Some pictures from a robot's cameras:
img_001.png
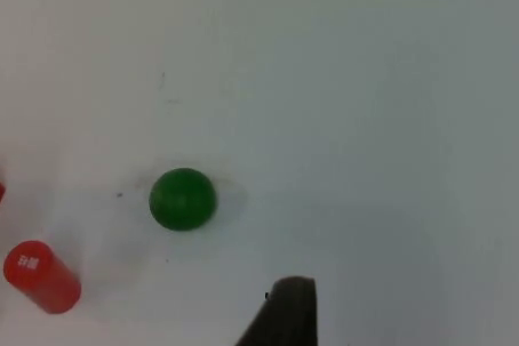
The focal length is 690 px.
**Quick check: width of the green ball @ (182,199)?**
I'd say 4.5 centimeters.

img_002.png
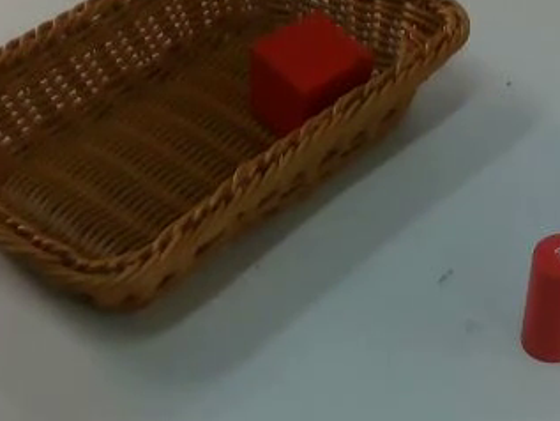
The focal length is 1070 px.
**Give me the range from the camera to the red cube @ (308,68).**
Roughly 57.7 centimeters from the viewpoint.

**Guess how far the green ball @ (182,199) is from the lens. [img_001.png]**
Close to 46.3 centimeters.

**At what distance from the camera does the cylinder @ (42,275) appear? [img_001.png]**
Close to 41.0 centimeters.

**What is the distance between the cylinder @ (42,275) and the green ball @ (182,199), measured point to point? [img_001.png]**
It's about 9.5 centimeters.

